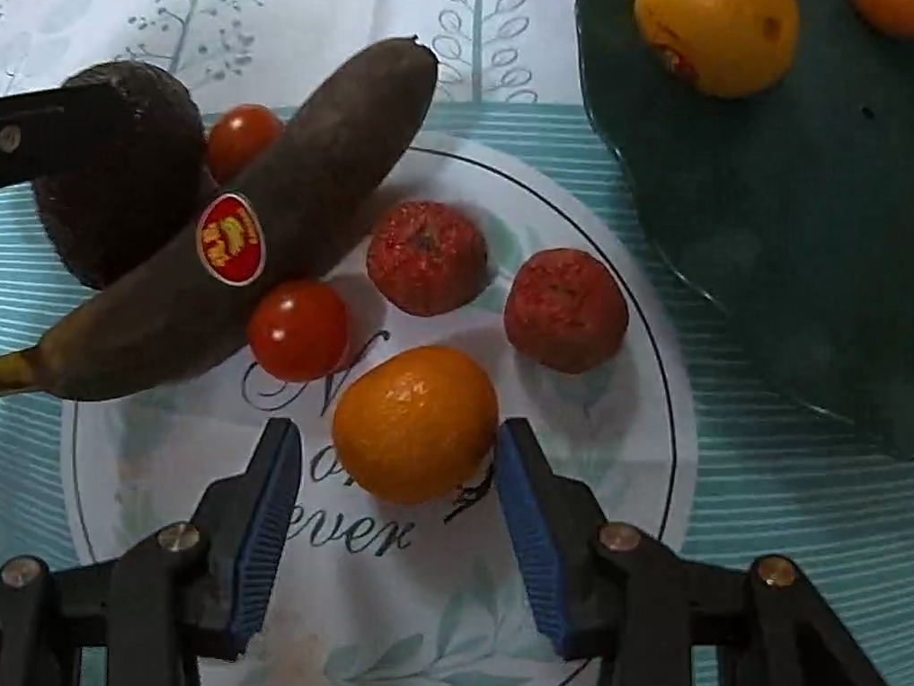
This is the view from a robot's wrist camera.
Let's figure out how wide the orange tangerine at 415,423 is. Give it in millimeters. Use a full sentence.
The orange tangerine at 415,423 measures 38 millimeters across.
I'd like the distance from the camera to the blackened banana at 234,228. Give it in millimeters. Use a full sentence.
Seen from the camera, the blackened banana at 234,228 lies at a depth of 138 millimeters.
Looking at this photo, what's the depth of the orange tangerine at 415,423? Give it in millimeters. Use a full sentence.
The distance from the camera to the orange tangerine at 415,423 is 113 millimeters.
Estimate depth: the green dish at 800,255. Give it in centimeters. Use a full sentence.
Relative to the camera, the green dish at 800,255 sits at a depth of 13.3 centimeters.
